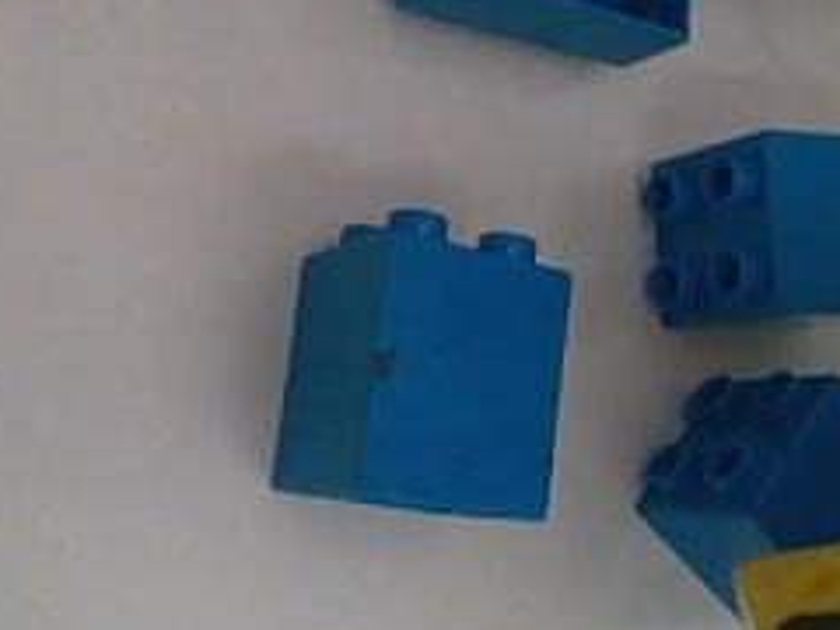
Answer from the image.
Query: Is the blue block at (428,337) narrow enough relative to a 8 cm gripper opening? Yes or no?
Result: Yes
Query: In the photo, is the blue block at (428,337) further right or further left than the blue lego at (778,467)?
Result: Left
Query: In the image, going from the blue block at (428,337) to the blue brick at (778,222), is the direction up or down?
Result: Up
